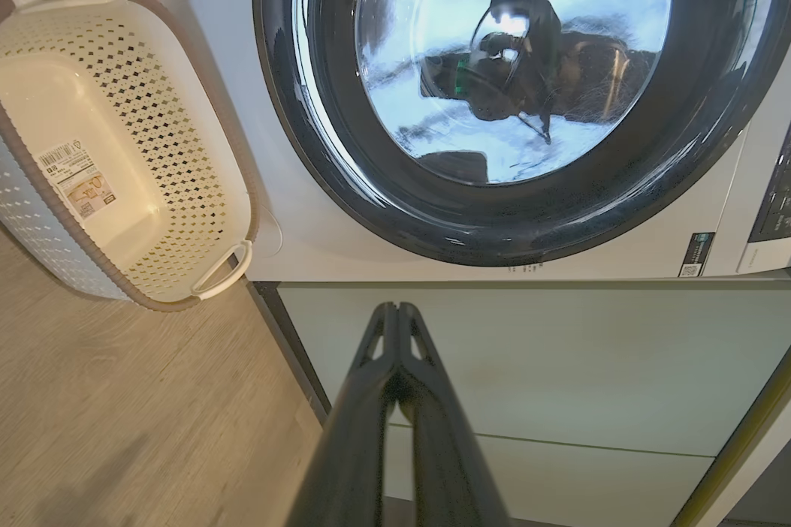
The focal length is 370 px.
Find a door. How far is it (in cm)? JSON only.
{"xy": [445, 224], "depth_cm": 45.8}
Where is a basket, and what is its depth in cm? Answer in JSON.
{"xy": [167, 173], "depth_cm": 50.4}
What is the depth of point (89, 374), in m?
0.43
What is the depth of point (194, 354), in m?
0.58
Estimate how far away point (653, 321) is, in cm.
50.7
